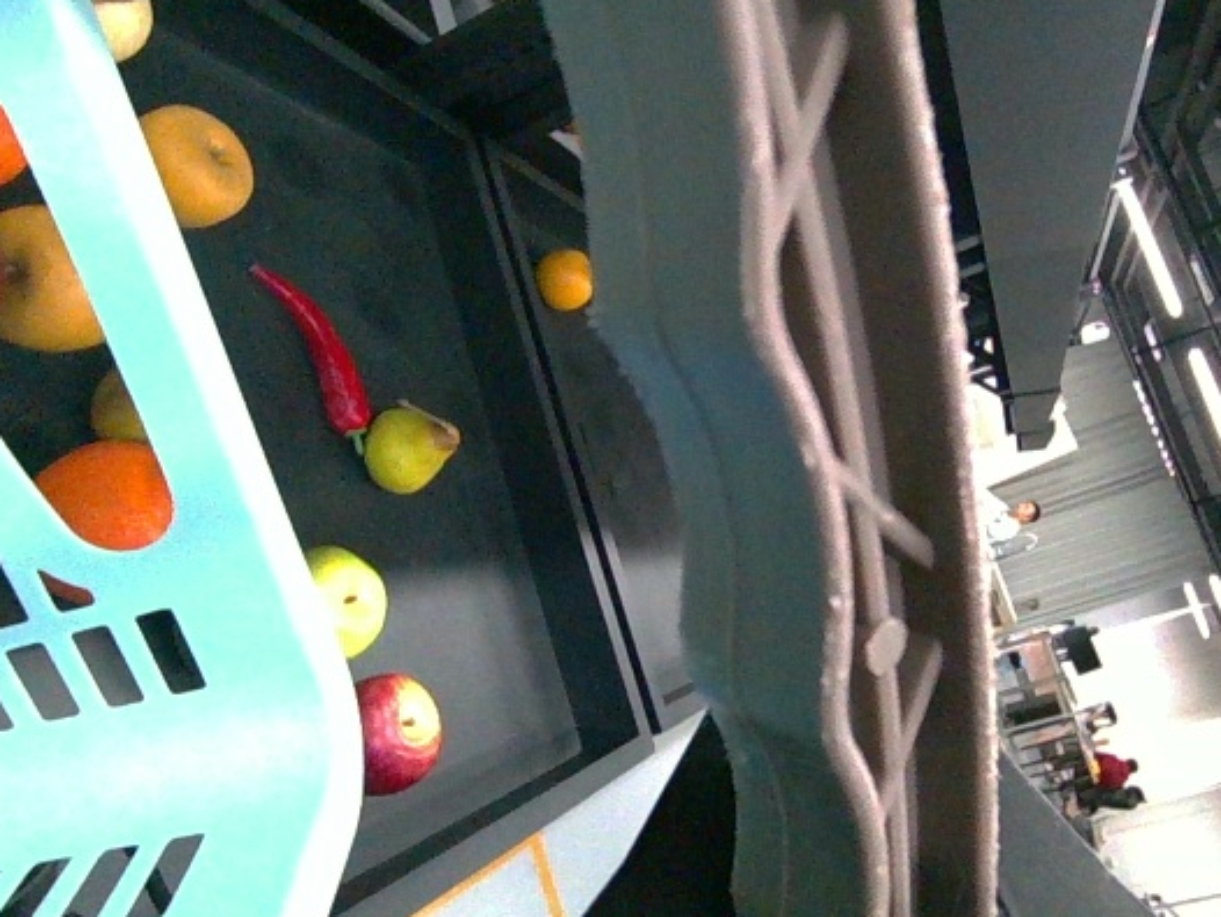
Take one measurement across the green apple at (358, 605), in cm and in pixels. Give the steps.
Physical span ≈ 6.9 cm
Endpoints: (335, 547), (373, 641)
Apparent span = √((373 - 335)² + (641 - 547)²) = 101 px
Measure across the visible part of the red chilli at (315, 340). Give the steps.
Physical span ≈ 13.9 cm
Endpoints: (280, 274), (363, 432)
Apparent span = √((363 - 280)² + (432 - 274)²) = 178 px
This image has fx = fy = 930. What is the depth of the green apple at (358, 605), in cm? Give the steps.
Distance from the camera = focal length · physical span / apparent span = 930 · 6.9 / 101 = 63.5 cm
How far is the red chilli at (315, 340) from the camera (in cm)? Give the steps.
Distance from the camera = focal length · physical span / apparent span = 930 · 13.9 / 178 = 72.6 cm
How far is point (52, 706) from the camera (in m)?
0.231
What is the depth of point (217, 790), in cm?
22.4
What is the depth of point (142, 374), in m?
0.202
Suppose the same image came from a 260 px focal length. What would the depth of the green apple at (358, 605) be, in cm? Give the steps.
Distance from the camera = focal length · physical span / apparent span = 260 · 6.9 / 101 = 17.8 cm
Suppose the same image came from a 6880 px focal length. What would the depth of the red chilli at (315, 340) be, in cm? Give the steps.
Distance from the camera = focal length · physical span / apparent span = 6880 · 13.9 / 178 = 537.3 cm
